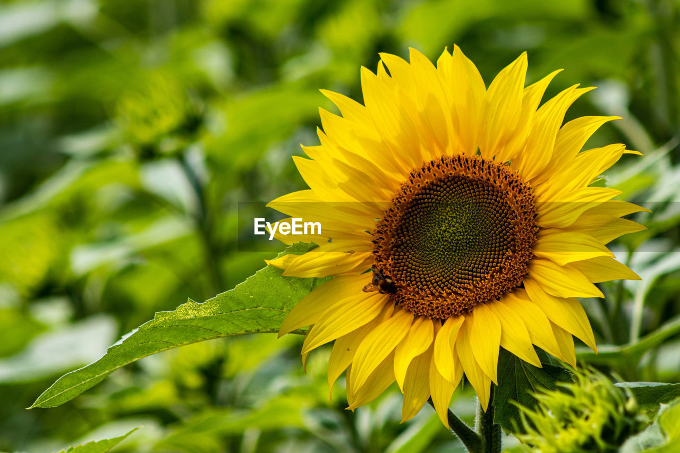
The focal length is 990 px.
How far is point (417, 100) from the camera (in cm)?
43.9
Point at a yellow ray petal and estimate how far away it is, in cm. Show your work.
Position in the image: (466, 101)
Edge pixels: (456, 45), (468, 153)
Size in the image = √((468 − 456)² + (153 − 45)²) = 109 px
Physical size ≈ 4.7 cm
Depth = focal length × physical size / size in the image = 990 × 4.7 / 109 = 42.7 cm
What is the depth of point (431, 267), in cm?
45.4
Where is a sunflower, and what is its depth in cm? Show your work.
Position in the image: (450, 229)
Edge pixels: (349, 406), (556, 71)
Size in the image = √((556 − 349)² + (406 − 71)²) = 394 px
Physical size ≈ 17.2 cm
Depth = focal length × physical size / size in the image = 990 × 17.2 / 394 = 43.2 cm
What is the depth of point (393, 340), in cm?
41.9
